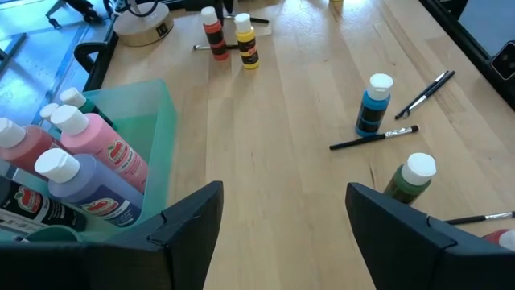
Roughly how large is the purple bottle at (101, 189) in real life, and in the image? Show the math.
Real size ≈ 12.4 cm
Edge pixels: (38, 159), (141, 208)
Size in the image = √((141 − 38)² + (208 − 159)²) = 114 px
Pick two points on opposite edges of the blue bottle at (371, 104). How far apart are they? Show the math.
Real size ≈ 3.1 cm
Edge pixels: (362, 101), (385, 109)
Size in the image = √((385 − 362)² + (109 − 101)²) = 24 px
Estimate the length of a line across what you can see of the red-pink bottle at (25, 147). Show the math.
Real size ≈ 5.0 cm
Edge pixels: (16, 166), (36, 126)
Size in the image = √((36 − 16)² + (166 − 126)²) = 45 px
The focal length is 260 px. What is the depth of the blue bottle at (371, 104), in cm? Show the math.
Depth = focal length × real size ÷ size in the image = 260 × 3.1 ÷ 24 = 33.6 cm
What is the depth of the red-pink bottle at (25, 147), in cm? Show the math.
Depth = focal length × real size ÷ size in the image = 260 × 5.0 ÷ 45 = 28.9 cm
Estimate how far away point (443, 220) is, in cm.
31.5
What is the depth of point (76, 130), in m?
0.282
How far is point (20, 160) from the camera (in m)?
0.292
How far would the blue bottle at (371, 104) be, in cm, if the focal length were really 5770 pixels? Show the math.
Depth = focal length × real size ÷ size in the image = 5770 × 3.1 ÷ 24 = 745.3 cm
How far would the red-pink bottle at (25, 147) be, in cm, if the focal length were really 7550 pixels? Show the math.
Depth = focal length × real size ÷ size in the image = 7550 × 5.0 ÷ 45 = 838.9 cm
